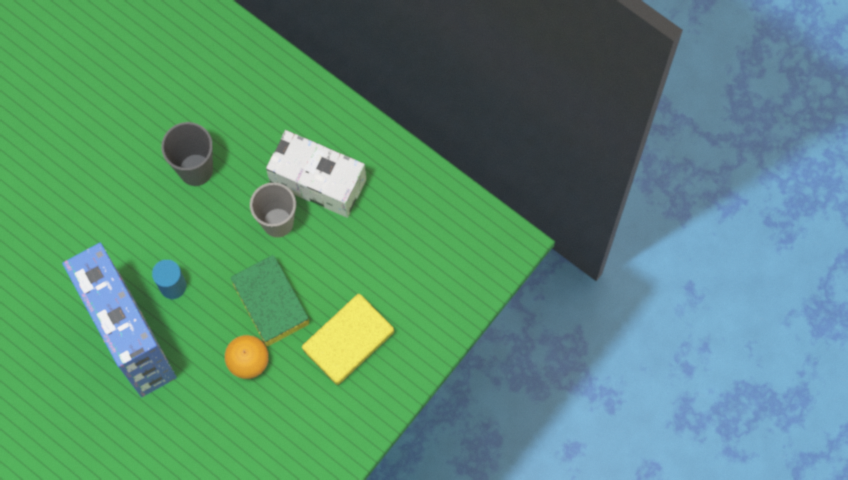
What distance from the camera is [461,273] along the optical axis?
282.5 centimetres

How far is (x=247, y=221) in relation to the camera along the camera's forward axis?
2848 mm

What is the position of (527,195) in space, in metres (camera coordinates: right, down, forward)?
(0.188, -0.081, 3.488)

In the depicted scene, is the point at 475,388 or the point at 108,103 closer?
the point at 108,103

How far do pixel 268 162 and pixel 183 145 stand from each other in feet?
0.430

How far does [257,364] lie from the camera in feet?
8.987

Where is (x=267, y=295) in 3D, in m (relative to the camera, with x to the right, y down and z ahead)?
(-0.227, 0.080, 2.781)

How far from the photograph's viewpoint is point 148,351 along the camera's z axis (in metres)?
2.582

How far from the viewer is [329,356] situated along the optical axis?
2.761 meters

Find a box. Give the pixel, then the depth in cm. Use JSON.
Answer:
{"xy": [119, 320], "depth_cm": 258.8}

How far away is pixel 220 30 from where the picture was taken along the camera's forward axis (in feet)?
9.620

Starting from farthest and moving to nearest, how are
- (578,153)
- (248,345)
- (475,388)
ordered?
1. (475,388)
2. (578,153)
3. (248,345)

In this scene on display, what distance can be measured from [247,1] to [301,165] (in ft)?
3.205

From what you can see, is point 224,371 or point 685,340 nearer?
point 224,371

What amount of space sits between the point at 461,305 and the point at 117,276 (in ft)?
1.694

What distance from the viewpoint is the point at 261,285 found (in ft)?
9.138

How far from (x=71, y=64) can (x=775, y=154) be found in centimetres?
146.0

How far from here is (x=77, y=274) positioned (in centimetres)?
260.6

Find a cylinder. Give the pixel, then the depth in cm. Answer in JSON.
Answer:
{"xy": [169, 279], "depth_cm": 274.7}
